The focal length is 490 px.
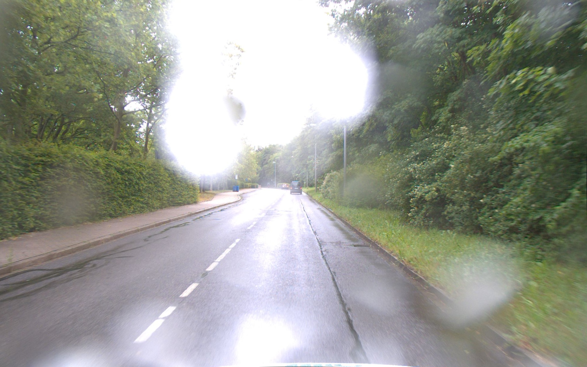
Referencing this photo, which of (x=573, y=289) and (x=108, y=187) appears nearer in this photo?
(x=573, y=289)

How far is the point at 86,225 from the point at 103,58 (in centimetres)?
653

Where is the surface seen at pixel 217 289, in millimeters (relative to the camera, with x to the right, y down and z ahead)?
(-1162, 1492, 7114)

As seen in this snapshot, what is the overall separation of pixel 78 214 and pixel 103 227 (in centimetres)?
94

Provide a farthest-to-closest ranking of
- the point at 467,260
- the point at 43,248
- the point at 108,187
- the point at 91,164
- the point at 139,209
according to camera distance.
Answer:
the point at 139,209
the point at 108,187
the point at 91,164
the point at 43,248
the point at 467,260

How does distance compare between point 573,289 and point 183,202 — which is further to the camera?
point 183,202

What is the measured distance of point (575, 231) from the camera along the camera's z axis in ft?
24.3

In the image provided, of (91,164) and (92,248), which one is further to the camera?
(91,164)

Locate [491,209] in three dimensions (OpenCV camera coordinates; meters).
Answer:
(3.92, 0.56, 10.02)

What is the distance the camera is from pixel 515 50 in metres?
9.26

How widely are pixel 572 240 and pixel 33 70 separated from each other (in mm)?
12610

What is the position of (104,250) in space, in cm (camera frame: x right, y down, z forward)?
(-463, 158, 1177)

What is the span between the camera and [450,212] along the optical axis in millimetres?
12457

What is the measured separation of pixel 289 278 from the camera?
7.99m

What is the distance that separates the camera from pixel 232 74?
2290cm

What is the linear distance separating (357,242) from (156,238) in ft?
18.8

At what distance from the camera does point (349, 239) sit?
45.0 feet

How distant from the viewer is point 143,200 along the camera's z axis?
22817 millimetres

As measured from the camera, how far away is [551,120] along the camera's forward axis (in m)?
8.21

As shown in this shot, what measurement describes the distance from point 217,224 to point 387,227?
7.13m

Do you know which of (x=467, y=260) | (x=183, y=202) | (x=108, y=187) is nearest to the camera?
(x=467, y=260)

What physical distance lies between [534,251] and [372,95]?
31.0 ft

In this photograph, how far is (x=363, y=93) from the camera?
15.5 meters
